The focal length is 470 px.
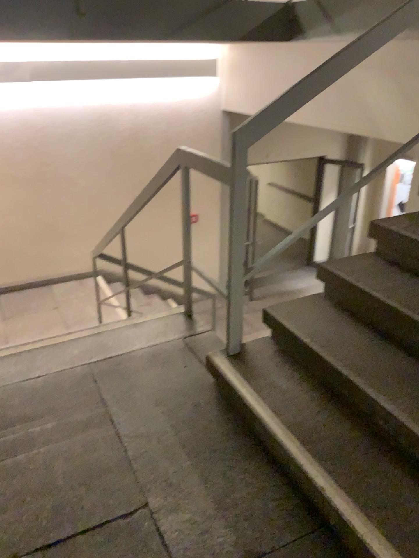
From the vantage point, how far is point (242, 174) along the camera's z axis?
171cm

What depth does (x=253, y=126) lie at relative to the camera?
1643mm

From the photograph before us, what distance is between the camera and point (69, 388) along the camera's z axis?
208 centimetres

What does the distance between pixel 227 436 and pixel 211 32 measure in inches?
144

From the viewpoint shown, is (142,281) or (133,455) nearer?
(133,455)

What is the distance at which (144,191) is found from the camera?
269cm

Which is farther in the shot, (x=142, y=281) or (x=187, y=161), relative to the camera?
(x=142, y=281)

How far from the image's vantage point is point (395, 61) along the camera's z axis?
4.11 meters

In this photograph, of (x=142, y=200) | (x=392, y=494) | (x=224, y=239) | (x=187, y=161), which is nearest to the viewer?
(x=392, y=494)

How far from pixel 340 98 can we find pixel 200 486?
409 cm

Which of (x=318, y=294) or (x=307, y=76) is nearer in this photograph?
(x=307, y=76)

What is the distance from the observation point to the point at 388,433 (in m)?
1.52

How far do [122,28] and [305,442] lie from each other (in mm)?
3672

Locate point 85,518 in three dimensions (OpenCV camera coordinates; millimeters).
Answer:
(-395, 787, 1494)

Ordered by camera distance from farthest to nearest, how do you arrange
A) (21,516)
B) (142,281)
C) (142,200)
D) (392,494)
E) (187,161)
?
(142,281) → (142,200) → (187,161) → (21,516) → (392,494)

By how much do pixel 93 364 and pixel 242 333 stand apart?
0.75 m

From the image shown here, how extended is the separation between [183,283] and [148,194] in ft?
1.98

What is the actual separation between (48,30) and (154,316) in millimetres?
2759

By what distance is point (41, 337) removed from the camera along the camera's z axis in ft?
7.94

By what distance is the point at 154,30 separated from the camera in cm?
404

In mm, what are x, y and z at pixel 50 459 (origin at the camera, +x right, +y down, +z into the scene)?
(-583, 689, 1721)

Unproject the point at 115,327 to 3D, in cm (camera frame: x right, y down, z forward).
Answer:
(-51, 29, 254)

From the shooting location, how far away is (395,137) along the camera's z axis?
4.27 metres
